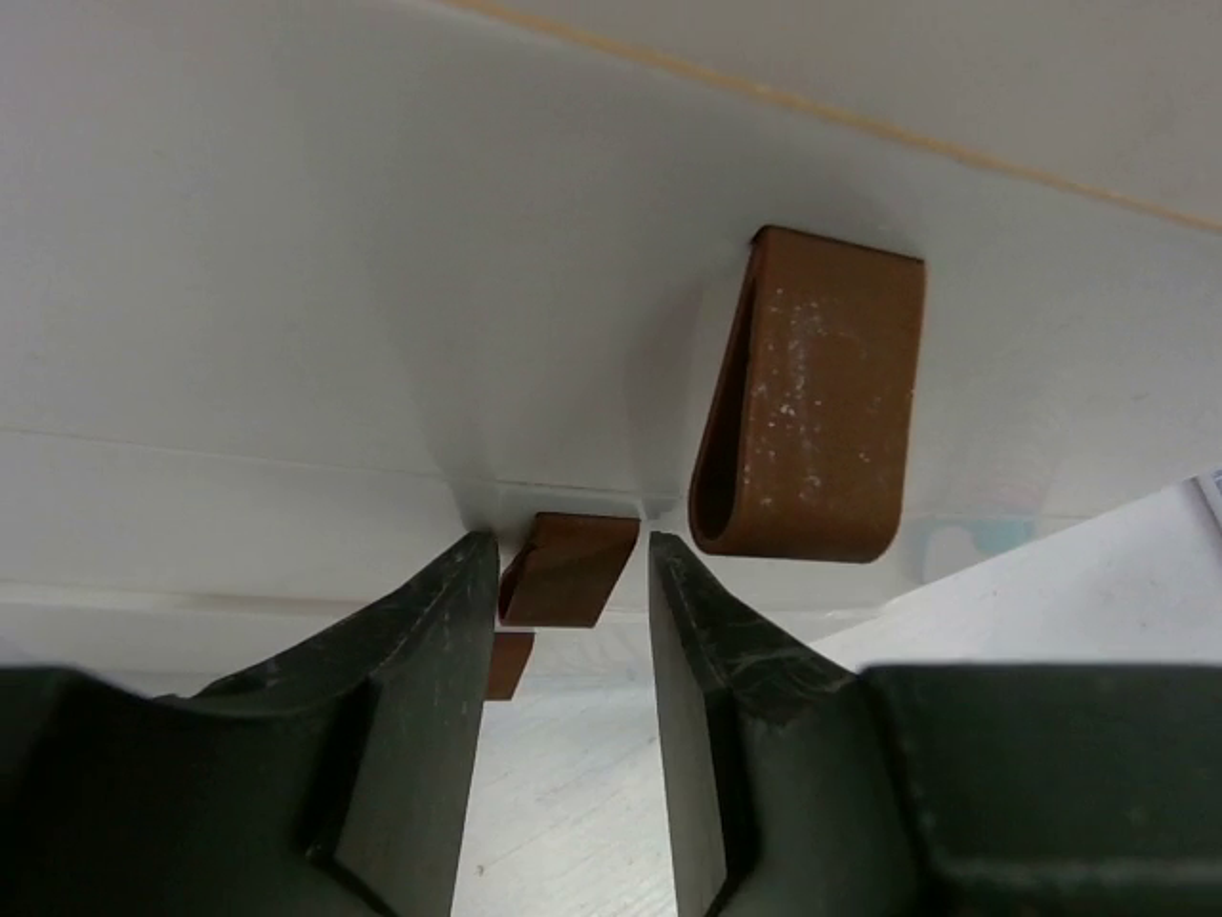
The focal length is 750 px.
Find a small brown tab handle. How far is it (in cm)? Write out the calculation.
Location: (804, 447)
Endpoints: (782, 557), (854, 244)
Apparent size = √((854 - 782)² + (557 - 244)²) = 321 px
Actual size ≈ 3.4 cm
Distance = focal length × actual size / apparent size = 750 × 3.4 / 321 = 7.9 cm
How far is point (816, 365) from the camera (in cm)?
7.7
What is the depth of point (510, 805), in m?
0.243
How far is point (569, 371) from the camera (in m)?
0.098
